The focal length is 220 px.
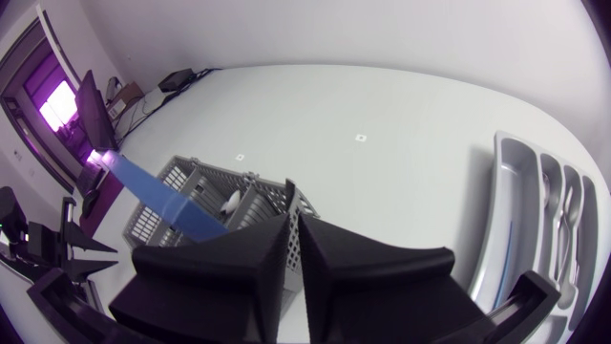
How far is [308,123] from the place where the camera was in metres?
0.430

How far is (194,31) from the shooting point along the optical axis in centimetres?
73.8

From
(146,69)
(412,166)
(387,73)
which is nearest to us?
(412,166)

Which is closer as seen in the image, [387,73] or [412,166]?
[412,166]

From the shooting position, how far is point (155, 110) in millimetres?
823

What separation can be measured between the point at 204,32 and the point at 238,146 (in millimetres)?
620

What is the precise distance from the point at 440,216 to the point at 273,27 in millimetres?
649

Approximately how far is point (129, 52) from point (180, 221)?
1940 millimetres

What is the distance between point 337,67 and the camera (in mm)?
556

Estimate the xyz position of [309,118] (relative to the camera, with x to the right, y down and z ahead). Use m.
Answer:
(0.027, -0.089, 0.442)

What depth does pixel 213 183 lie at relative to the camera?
0.309 m

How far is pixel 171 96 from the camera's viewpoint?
0.839m

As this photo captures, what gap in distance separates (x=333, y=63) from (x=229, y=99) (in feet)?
1.077

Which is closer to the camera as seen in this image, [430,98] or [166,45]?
[430,98]

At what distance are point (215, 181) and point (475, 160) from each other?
40.8 cm

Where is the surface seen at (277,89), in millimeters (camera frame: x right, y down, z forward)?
(-52, -193, 563)

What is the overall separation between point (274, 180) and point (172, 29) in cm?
97.8

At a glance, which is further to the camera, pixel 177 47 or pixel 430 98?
pixel 177 47

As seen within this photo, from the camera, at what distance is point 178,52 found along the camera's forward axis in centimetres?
91.6

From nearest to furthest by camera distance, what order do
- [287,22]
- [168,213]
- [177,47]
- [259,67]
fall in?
[168,213]
[287,22]
[259,67]
[177,47]

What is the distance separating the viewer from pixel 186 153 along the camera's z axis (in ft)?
1.647

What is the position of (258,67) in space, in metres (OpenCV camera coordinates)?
(-0.138, -0.336, 0.722)

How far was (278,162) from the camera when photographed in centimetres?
38.4
